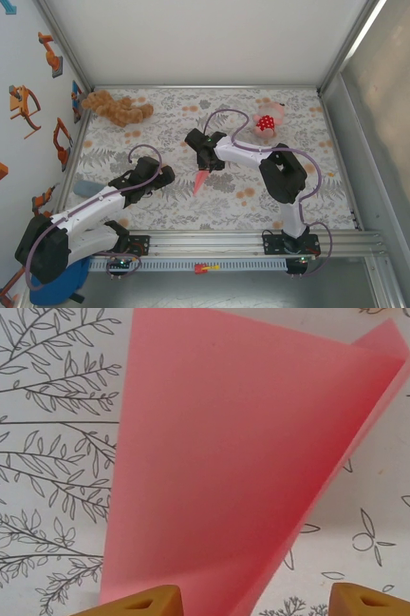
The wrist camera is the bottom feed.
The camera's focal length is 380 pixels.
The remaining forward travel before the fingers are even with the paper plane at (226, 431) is 0.034 m.
